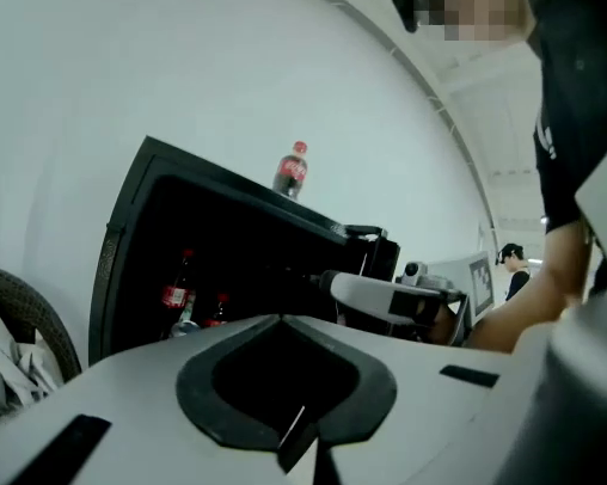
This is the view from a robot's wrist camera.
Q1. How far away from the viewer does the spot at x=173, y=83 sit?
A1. approximately 38.4 cm

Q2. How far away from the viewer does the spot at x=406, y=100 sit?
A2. approximately 107.1 cm

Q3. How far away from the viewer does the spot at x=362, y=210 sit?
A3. approximately 81.6 cm

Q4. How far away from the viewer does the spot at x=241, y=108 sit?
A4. approximately 51.9 cm

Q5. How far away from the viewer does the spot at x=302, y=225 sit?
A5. approximately 25.8 cm

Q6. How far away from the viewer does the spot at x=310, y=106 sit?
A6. approximately 65.5 cm

